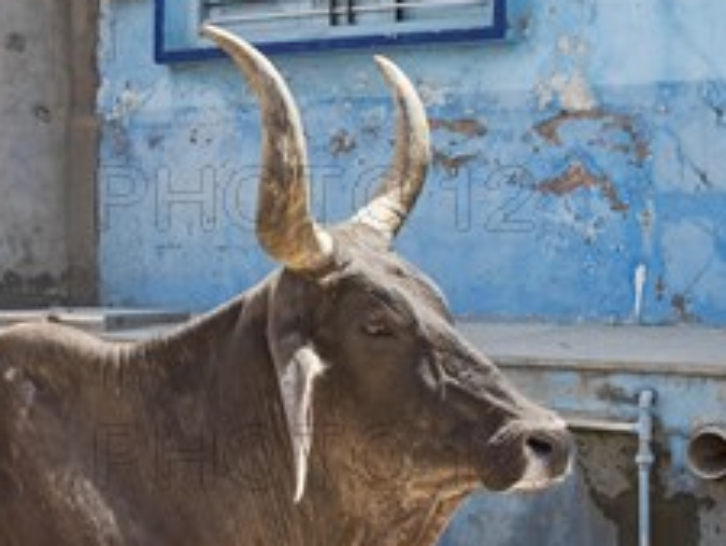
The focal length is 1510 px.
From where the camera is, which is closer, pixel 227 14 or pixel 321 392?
pixel 321 392

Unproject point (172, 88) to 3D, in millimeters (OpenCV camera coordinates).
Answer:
(-1096, -1061, 8791)

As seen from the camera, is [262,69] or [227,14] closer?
[262,69]

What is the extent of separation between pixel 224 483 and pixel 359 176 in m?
4.97

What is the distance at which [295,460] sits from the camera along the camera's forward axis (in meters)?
3.05

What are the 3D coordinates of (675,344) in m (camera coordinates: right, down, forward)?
(1.28, 0.29, 6.17)

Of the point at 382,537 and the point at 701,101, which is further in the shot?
the point at 701,101

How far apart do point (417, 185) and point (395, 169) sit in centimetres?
7

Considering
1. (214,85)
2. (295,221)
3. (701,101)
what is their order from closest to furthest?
(295,221) < (701,101) < (214,85)

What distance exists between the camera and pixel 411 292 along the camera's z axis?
3.18 m

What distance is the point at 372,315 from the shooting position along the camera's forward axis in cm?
312

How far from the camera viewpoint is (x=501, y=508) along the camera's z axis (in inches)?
231

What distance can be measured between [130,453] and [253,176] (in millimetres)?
5310

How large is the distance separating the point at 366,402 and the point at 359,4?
17.8 ft

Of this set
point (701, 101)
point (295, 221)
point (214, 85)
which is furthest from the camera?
point (214, 85)

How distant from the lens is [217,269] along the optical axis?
28.4ft

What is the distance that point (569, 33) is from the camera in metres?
7.59

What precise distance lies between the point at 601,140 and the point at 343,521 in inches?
179

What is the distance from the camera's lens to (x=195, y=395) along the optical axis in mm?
3378

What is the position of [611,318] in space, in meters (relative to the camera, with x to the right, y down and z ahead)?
(1.23, 0.22, 7.45)

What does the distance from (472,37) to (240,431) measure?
4788 millimetres

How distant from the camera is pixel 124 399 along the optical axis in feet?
11.2

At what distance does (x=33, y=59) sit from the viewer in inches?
353
